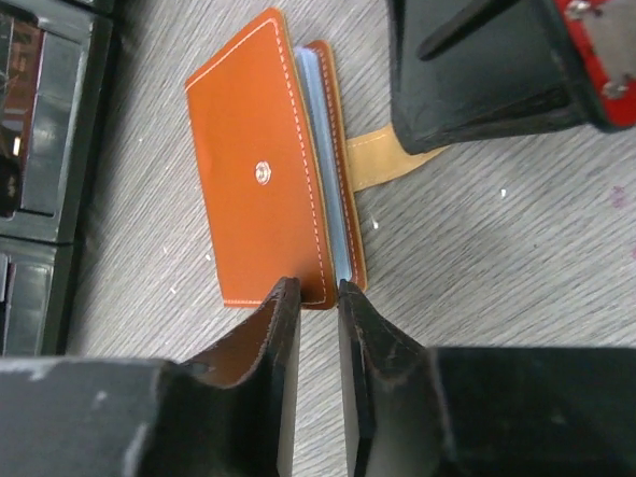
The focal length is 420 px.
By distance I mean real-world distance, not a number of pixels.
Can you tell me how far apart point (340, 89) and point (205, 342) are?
14.6 centimetres

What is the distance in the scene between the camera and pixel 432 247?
158 millimetres

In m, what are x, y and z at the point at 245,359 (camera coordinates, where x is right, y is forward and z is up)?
(-0.014, 0.081, -0.023)

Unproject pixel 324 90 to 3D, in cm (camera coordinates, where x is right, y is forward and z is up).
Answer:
(0.3, 16.3, 5.7)

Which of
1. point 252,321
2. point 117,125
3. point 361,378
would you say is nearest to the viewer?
point 361,378

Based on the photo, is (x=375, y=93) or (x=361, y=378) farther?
(x=375, y=93)

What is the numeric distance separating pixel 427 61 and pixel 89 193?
0.22 meters

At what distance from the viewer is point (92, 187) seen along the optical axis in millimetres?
255

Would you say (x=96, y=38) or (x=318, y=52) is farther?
(x=96, y=38)

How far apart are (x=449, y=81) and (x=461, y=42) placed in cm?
1.1

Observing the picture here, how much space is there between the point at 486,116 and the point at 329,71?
0.09 metres

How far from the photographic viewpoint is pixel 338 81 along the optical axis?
170 millimetres

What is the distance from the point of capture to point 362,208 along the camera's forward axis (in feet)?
0.56

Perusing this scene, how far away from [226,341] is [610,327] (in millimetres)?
120

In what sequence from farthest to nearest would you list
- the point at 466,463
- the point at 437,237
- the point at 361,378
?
the point at 437,237
the point at 361,378
the point at 466,463

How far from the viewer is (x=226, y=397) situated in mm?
43

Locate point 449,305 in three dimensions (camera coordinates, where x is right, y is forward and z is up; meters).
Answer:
(0.049, 0.157, -0.025)

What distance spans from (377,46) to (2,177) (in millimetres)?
193

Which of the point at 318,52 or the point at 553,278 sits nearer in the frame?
the point at 553,278

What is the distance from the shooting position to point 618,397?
31mm

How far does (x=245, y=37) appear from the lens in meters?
0.15

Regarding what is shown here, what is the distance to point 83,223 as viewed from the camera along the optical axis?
26.4cm

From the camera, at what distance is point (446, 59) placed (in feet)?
0.32
